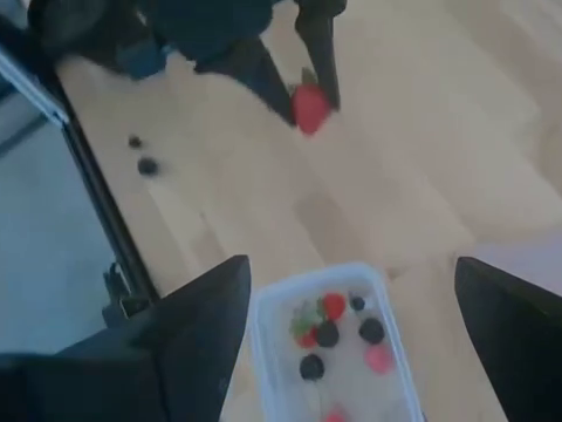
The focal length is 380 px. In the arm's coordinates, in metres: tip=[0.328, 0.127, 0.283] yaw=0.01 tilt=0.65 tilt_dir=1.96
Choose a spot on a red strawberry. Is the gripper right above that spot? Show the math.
Red strawberry: pixel (333, 304)
Spot straight below the gripper: (414, 294)
Error right in the picture ≈ -0.081 m
Error up in the picture ≈ -0.009 m
Picture right, in the arm's axes = (cos(yaw), sin(yaw)) = (cos(0.01), sin(0.01)) = (1.000, 0.010)
Picture up, in the arm's axes = (-sin(yaw), cos(yaw)) = (-0.010, 1.000)
Move = error right * picture right + error up * picture up = -0.081 * (1.000, 0.010) + (-0.009) * (-0.010, 1.000) = (-0.081, -0.010) m
Target = tip + move = (0.328, 0.127) + (-0.081, -0.010) = (0.247, 0.117) m
Distance to move = sqrt((-0.081)^2 + (-0.010)^2) = 0.082 m
Lined up (within 0.02 m)? 0.082 >= 0.02, so no
